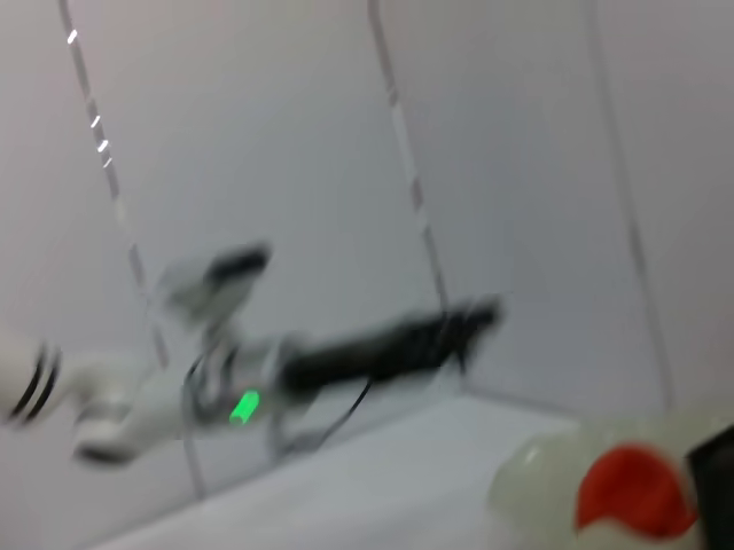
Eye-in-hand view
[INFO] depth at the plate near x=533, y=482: 0.60 m.
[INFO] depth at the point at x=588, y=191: 0.72 m.
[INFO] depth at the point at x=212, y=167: 0.91 m.
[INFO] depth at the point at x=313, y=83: 0.97 m.
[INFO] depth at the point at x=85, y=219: 0.85 m.
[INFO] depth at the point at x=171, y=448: 0.89 m.
